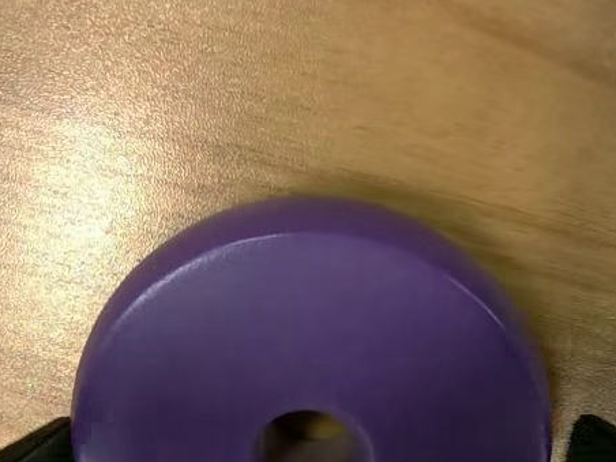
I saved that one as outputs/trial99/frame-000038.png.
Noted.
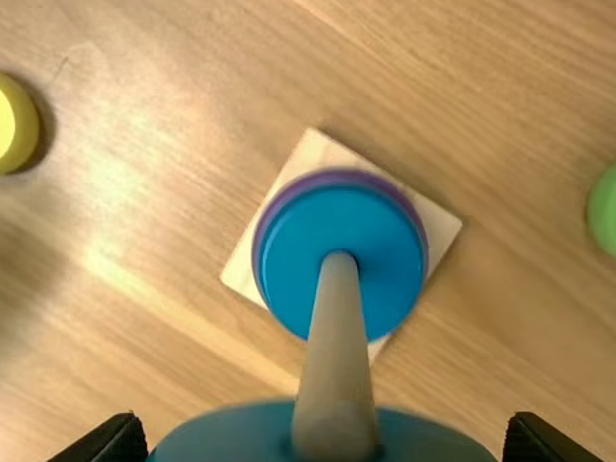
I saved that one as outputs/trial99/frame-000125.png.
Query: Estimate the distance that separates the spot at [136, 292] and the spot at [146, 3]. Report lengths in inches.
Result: 5.6 inches
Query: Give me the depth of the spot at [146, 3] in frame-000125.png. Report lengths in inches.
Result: 10.0 inches
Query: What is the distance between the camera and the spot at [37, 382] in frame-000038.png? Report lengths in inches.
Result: 4.0 inches
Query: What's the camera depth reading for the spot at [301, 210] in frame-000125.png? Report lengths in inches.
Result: 8.2 inches
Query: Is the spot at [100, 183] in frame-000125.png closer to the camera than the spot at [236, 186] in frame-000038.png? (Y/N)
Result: N
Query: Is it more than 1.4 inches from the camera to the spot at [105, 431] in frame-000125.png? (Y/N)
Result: Y
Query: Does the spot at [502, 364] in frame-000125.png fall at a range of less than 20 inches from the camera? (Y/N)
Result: Y
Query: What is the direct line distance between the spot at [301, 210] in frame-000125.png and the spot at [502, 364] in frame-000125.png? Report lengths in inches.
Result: 5.7 inches
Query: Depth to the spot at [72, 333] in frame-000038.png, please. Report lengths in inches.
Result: 3.9 inches
